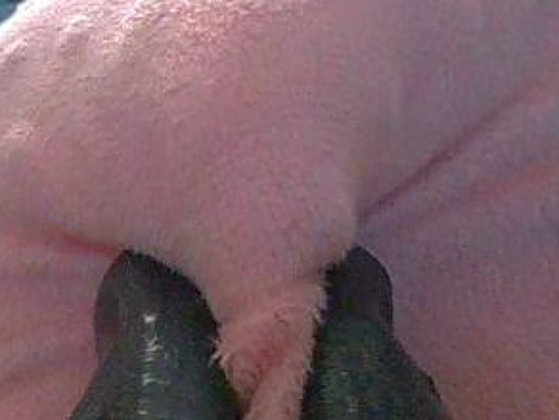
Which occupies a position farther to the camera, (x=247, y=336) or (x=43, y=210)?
(x=43, y=210)

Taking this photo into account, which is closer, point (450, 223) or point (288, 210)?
point (288, 210)

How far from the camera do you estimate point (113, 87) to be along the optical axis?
0.292 ft

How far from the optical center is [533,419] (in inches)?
3.66

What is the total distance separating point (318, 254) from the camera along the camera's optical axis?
7.5 centimetres

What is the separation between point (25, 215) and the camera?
9.7 centimetres

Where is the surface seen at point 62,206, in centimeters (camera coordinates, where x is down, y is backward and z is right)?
(0.0, -9.1, -2.6)

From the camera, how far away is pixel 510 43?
10.8 centimetres

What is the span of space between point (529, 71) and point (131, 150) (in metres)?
0.057

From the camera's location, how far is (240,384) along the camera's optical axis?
68 millimetres

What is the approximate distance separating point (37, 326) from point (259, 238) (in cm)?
4.1

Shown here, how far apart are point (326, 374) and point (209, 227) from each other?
0.019 metres

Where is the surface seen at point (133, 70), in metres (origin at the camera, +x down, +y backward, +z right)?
(-0.016, -0.089, -0.017)

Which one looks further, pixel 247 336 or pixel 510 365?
pixel 510 365

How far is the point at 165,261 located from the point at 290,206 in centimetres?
1.6

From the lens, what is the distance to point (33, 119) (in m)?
0.097

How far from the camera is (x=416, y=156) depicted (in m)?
0.099

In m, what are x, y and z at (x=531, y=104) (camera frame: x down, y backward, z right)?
(-0.014, -0.109, 0.033)

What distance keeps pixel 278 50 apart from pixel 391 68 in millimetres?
15

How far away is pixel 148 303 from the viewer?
0.075 meters
